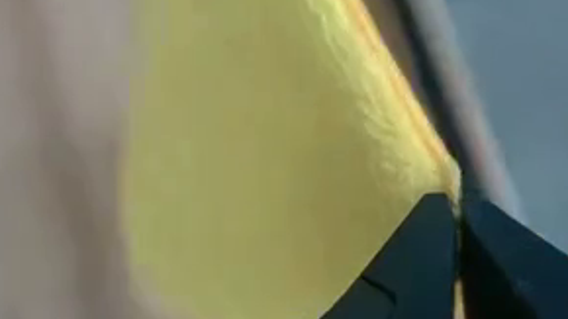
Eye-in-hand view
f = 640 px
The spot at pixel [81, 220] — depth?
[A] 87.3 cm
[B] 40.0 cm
[B] 40.0 cm
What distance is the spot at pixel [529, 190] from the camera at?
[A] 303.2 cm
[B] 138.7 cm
[B] 138.7 cm
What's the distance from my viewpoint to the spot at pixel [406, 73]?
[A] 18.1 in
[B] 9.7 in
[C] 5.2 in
[A] 18.1 in
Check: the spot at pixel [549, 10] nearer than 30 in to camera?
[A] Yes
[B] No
[B] No
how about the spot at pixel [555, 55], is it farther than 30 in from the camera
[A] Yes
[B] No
[A] Yes
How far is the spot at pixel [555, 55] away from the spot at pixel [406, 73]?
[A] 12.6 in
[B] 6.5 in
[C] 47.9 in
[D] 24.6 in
[C] 47.9 in
